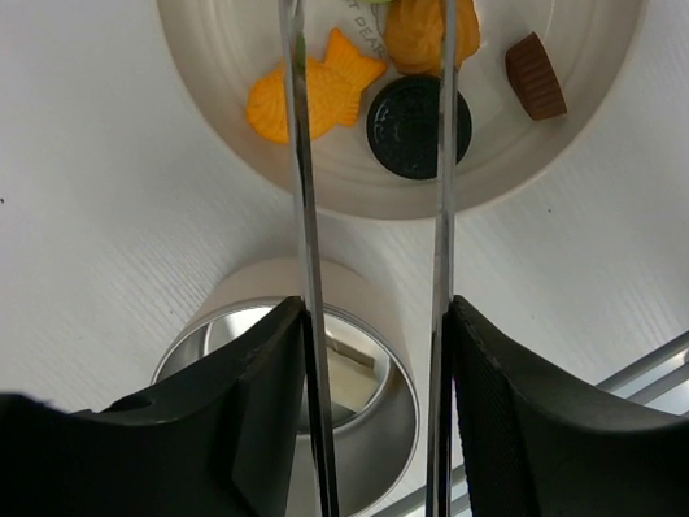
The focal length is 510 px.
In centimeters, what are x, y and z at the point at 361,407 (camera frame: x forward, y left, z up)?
(26.6, -0.9, -7.7)

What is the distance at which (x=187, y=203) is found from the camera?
0.25 m

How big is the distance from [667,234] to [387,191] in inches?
5.85

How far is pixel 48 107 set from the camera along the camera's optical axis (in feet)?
0.79

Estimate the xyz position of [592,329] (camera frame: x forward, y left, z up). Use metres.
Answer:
(0.270, -0.135, -0.039)

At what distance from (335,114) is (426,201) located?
57 millimetres

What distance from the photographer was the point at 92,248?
0.26 metres

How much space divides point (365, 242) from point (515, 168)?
0.08 m

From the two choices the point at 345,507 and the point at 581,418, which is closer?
the point at 581,418

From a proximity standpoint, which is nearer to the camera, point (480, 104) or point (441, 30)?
point (441, 30)

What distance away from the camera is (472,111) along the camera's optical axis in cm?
23.0

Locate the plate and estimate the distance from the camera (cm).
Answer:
[210,9], 21.7 cm

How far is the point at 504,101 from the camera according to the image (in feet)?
0.75

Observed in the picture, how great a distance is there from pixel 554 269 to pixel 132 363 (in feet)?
0.76

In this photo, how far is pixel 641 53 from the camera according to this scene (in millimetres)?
223

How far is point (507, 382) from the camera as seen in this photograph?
83 mm

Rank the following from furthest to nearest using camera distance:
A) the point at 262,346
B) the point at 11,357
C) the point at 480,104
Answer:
the point at 11,357 > the point at 480,104 > the point at 262,346

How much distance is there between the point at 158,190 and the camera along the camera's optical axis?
25.2cm
